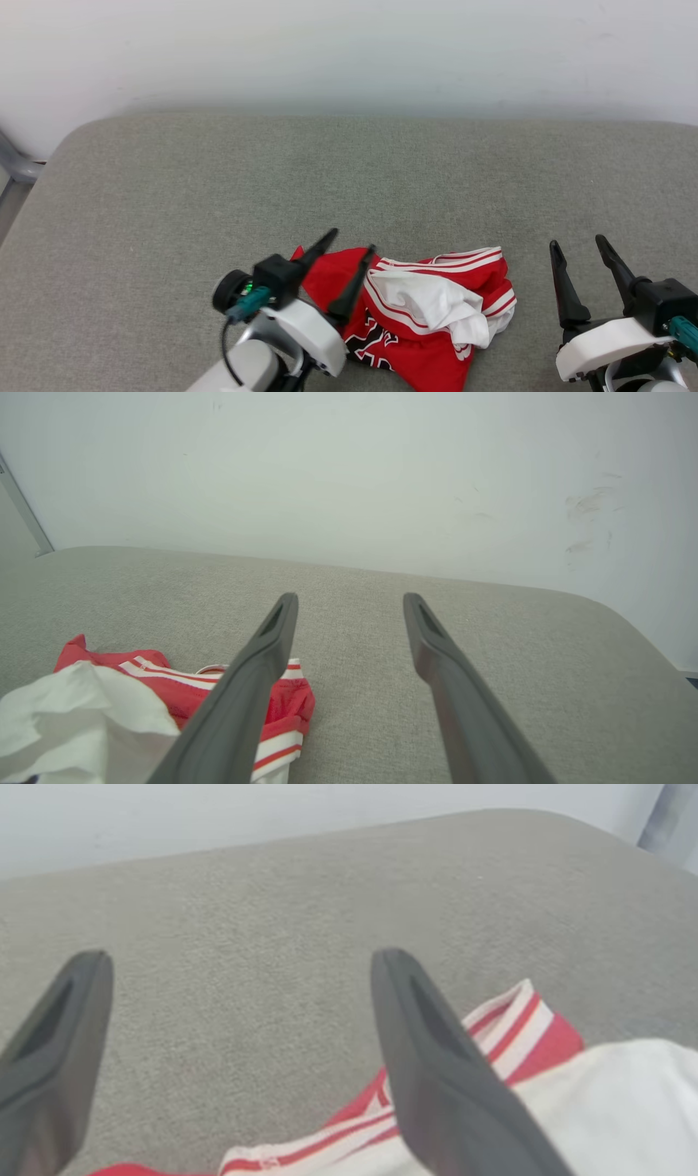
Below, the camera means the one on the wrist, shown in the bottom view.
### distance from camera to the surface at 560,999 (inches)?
15.3 inches.

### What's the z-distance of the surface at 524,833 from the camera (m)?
0.611 meters.

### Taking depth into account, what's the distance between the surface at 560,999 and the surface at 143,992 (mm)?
230 millimeters.

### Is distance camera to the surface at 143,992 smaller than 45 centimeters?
Yes.

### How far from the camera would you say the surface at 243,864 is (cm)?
46.7 centimeters.

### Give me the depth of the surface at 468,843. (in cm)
56.8 centimeters.

